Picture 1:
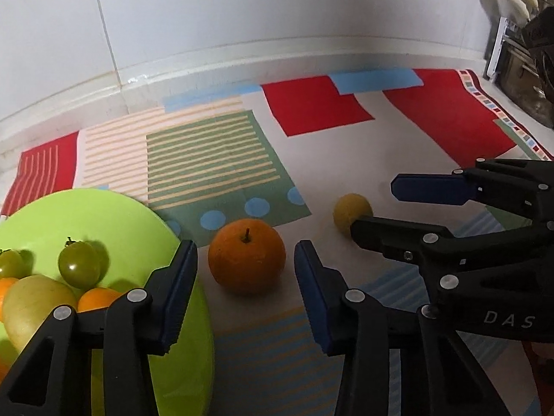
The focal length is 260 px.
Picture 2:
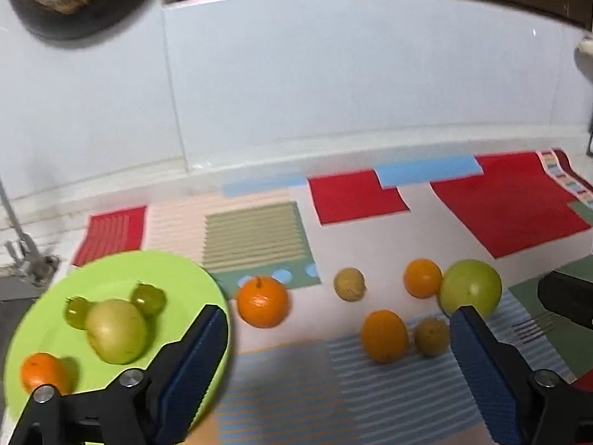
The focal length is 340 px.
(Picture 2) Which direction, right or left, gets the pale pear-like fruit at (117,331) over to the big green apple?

Right

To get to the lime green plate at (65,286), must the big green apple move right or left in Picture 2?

Left

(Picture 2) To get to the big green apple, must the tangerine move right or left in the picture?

Right

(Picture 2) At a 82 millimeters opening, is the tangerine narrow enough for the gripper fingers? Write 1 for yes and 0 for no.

1

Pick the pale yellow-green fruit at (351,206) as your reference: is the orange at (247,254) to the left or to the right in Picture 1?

Left

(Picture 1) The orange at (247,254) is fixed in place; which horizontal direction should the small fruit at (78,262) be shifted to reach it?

Right

